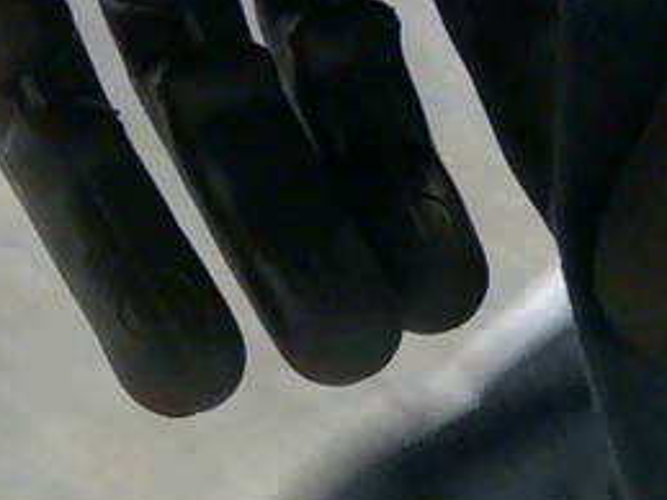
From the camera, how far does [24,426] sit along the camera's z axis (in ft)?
1.97

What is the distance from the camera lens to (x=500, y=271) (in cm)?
68.6

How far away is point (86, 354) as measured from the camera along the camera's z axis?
2.009ft

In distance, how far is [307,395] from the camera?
0.64m

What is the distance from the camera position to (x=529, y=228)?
2.284 ft

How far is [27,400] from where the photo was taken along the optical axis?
0.60 metres

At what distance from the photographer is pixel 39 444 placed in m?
0.60
